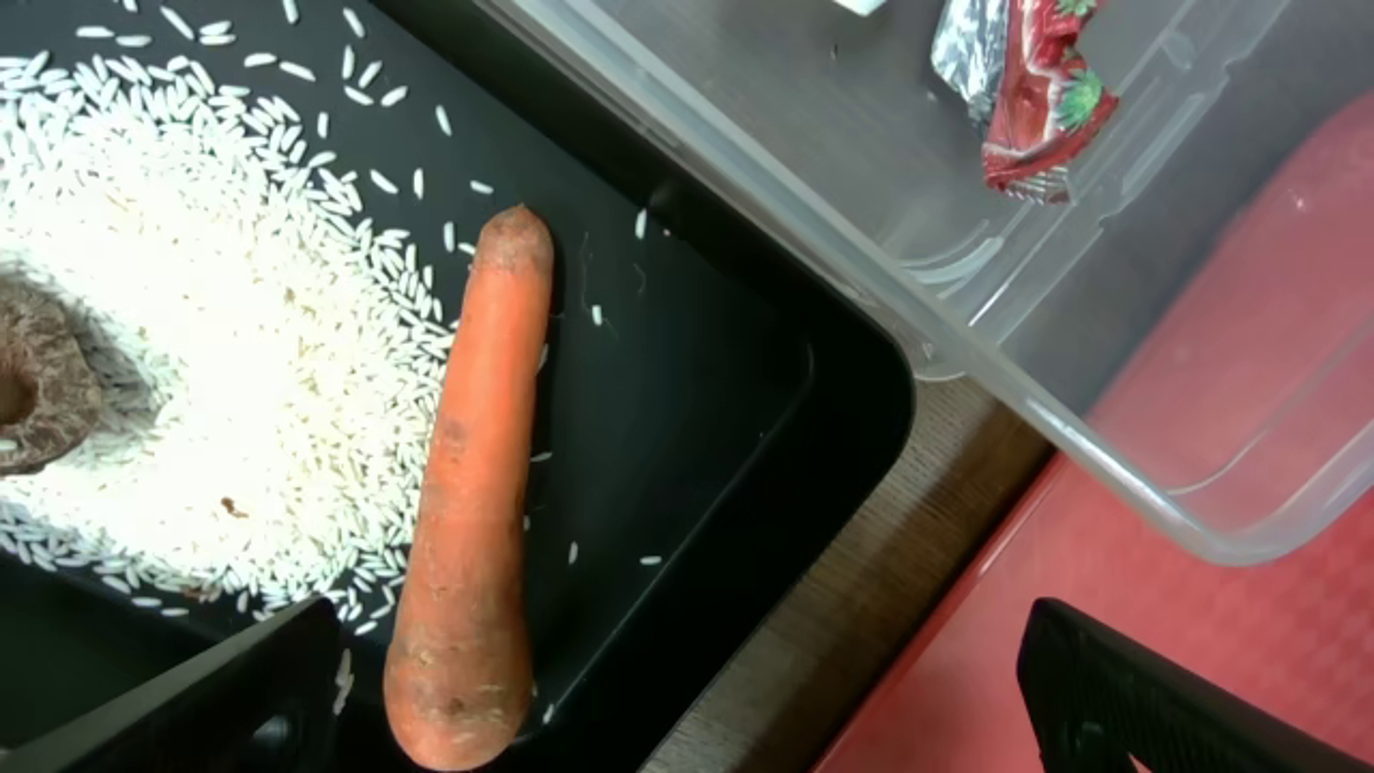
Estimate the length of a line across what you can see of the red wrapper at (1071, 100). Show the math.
True span ≈ 2.5 cm
Endpoints: (1000, 88), (1114, 108)
Apparent span = sqrt((1114 - 1000)^2 + (108 - 88)^2) = 116 px
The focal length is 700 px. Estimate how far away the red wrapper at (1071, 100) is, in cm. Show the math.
Depth = focal length * true span / apparent span = 700 * 2.5 / 116 = 15.1 cm
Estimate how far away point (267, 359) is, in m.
0.170
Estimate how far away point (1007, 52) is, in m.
0.166
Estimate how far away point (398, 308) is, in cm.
17.3
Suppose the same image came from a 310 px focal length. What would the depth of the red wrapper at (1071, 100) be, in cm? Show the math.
Depth = focal length * true span / apparent span = 310 * 2.5 / 116 = 6.7 cm
